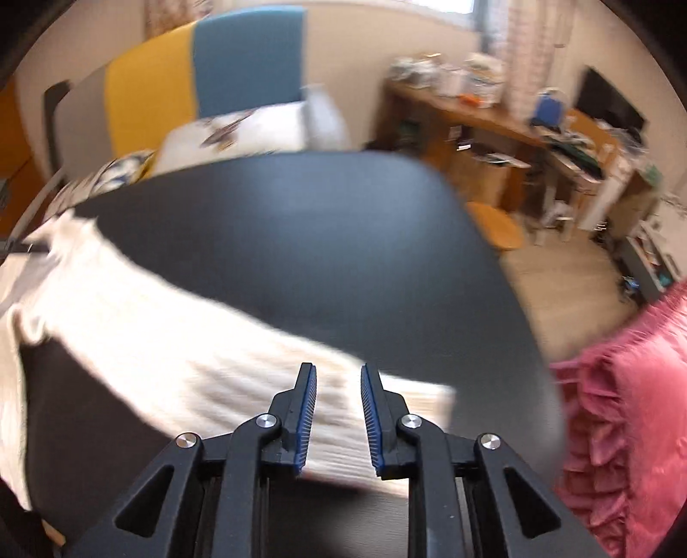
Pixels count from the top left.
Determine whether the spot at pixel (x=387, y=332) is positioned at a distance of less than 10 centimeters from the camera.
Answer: Nope
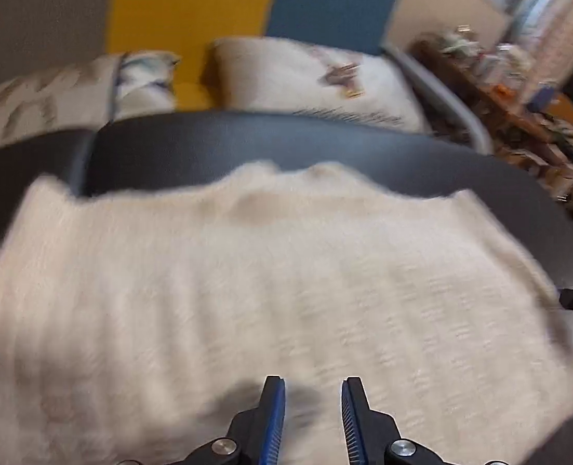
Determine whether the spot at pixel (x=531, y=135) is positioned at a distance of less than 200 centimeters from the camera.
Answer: Yep
